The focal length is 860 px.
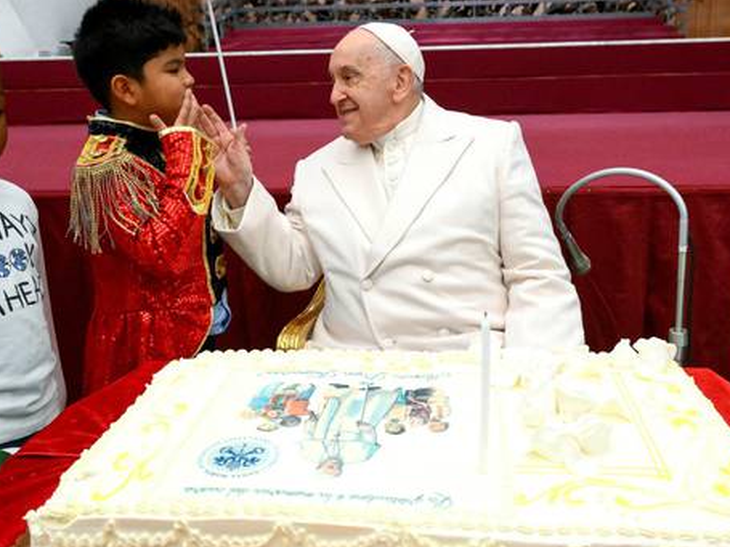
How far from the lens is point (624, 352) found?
1336 mm

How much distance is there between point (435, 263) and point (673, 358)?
0.55 metres

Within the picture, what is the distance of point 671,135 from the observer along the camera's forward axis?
2.77 metres

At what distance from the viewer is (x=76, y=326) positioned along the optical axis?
2.47 m

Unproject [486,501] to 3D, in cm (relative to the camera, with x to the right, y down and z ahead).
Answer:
(13, 25, 94)

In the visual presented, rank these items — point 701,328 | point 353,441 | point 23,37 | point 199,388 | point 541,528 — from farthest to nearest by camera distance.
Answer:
point 23,37
point 701,328
point 199,388
point 353,441
point 541,528

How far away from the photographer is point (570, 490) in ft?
3.14

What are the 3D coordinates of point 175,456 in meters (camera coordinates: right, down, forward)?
(-0.24, 0.23, 1.08)

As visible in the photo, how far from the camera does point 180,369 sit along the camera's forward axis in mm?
1385

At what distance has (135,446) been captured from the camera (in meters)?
1.11

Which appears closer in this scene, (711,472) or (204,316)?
(711,472)

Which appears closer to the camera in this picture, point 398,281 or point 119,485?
point 119,485

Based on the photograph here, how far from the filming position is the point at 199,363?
4.62 ft

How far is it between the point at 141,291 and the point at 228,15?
15.9 feet

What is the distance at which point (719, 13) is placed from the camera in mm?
5833

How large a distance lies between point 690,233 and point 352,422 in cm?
145

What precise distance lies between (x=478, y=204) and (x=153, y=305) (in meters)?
0.72

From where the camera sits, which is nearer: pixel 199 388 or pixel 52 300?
pixel 199 388

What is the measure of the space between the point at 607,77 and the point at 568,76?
0.58 feet

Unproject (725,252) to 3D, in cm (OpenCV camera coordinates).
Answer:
(95, -5, 227)

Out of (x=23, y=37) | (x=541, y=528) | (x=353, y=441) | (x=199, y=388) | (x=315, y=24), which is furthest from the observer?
(x=315, y=24)

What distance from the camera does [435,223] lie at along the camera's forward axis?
71.7 inches

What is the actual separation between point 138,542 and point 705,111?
2847 millimetres
